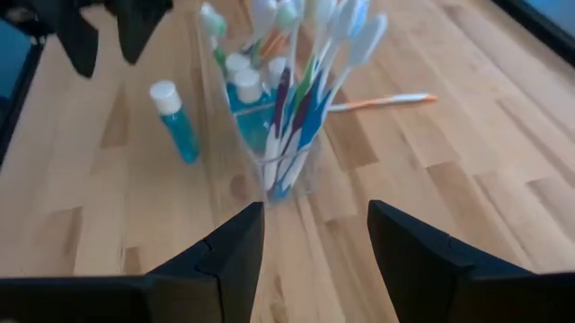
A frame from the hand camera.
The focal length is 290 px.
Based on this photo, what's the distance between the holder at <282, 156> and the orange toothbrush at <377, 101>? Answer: 7.0 in
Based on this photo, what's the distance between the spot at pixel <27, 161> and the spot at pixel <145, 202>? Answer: 6.1 in
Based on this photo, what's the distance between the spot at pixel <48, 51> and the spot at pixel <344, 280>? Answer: 20.5 in
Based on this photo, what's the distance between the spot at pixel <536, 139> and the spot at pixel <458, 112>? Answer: 3.4 in
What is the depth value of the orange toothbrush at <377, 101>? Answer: 14.2 in
